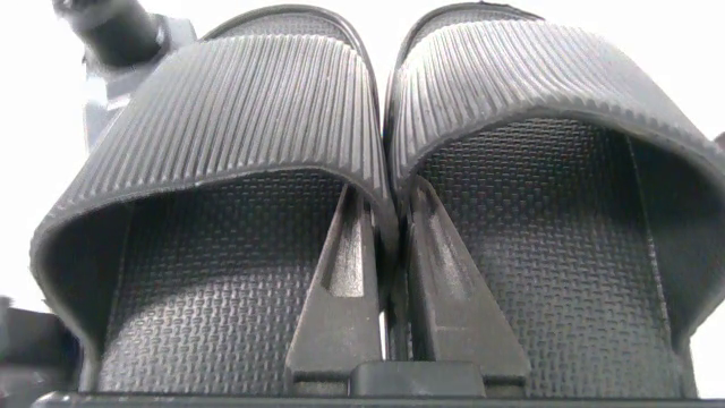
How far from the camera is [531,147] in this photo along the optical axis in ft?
0.43

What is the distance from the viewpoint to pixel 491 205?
0.406 ft

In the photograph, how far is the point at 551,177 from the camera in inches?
5.10

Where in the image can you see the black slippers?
(544,135)

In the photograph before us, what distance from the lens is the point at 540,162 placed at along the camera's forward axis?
0.430ft

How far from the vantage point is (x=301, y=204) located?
114 mm
